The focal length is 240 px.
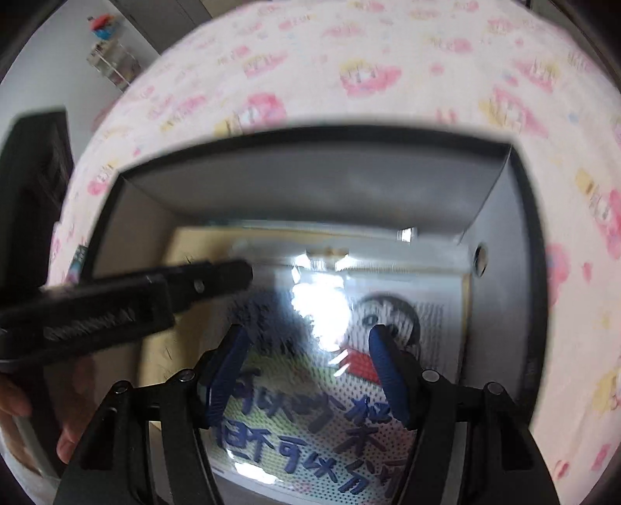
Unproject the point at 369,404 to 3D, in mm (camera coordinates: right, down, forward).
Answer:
(35, 79, 116)

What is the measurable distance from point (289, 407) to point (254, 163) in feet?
0.503

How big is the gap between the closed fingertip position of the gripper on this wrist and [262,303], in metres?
0.043

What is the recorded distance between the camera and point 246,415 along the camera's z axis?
0.449 feet

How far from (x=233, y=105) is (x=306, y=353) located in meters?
0.342

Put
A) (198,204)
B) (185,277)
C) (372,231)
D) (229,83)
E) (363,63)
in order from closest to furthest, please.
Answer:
1. (185,277)
2. (372,231)
3. (198,204)
4. (363,63)
5. (229,83)

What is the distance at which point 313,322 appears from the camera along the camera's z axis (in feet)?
0.464

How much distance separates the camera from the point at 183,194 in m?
0.186

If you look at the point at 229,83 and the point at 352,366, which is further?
the point at 229,83

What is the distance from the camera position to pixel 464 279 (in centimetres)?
12.5

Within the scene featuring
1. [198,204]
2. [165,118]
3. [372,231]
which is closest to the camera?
[372,231]

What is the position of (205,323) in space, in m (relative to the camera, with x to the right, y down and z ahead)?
(-0.079, 0.044, 0.170)

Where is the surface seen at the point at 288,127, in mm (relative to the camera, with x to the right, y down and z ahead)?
(-10, -71, 108)

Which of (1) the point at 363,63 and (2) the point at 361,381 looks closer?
(2) the point at 361,381

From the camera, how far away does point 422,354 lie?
0.379 ft

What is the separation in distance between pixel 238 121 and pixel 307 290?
253mm

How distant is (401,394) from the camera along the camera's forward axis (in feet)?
0.227

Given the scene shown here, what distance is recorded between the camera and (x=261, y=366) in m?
0.144

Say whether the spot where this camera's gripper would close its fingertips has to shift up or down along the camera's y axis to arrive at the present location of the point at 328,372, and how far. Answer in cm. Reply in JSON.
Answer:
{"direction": "down", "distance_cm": 2.5}

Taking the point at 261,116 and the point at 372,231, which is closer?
the point at 372,231

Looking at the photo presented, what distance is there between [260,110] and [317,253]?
22.7 cm

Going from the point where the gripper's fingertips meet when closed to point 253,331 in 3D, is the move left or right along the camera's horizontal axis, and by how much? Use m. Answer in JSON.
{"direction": "left", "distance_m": 0.037}

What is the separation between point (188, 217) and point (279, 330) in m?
0.165

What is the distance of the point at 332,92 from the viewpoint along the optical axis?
238 mm

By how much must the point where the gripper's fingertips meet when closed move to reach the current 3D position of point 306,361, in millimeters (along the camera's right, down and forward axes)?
(-2, 21, 7)

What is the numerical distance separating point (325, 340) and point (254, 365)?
0.051 meters

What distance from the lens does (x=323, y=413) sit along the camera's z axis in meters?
0.123
